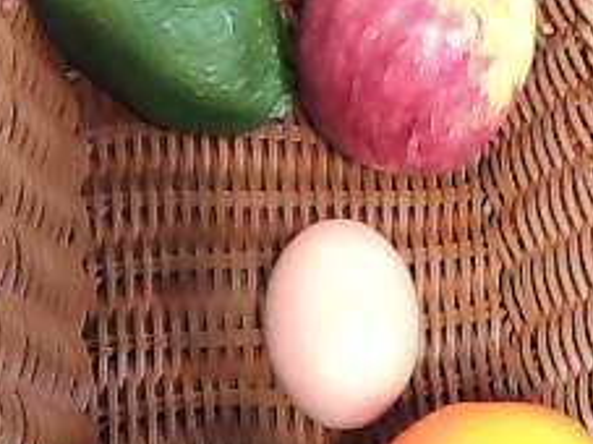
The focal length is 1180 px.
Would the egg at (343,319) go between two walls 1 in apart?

No

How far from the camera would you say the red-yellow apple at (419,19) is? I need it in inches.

12.9 in

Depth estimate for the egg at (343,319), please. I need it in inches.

12.7 in

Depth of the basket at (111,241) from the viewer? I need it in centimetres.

35.3 cm

